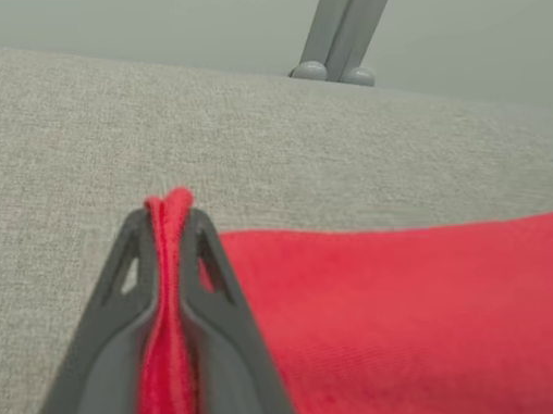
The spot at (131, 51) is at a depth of 57.3cm.
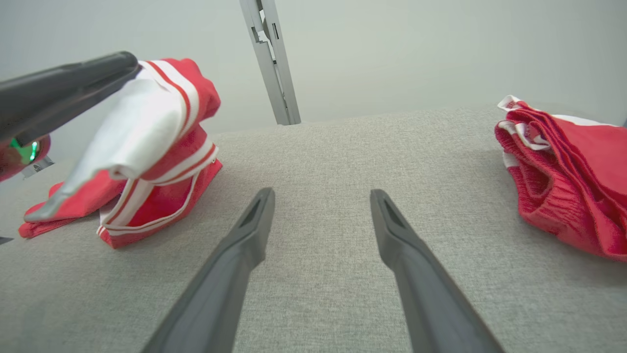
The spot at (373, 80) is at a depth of 62.8cm.
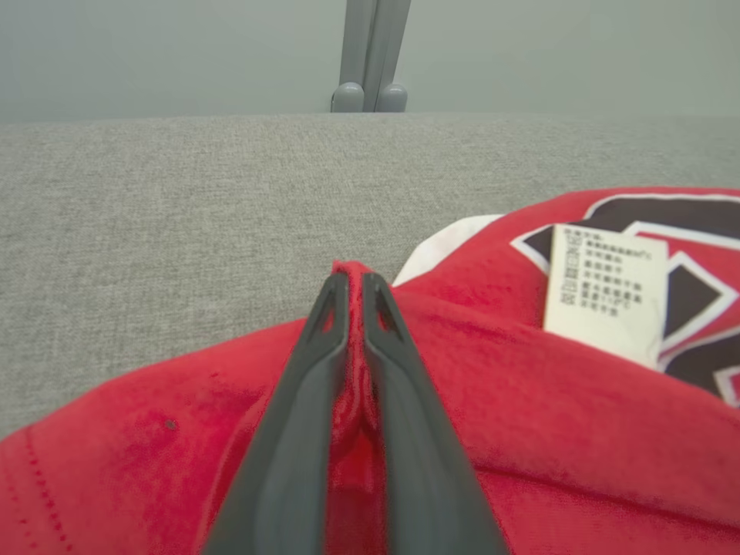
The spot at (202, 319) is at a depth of 11.5cm.
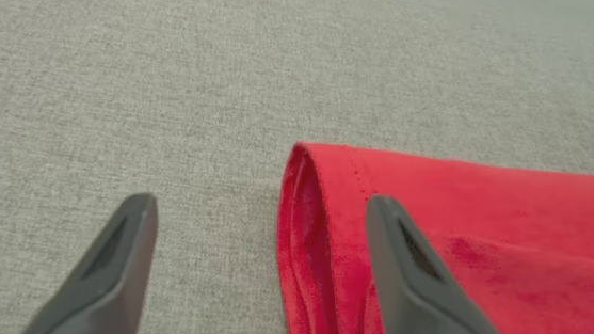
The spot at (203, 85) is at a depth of 22.0cm.
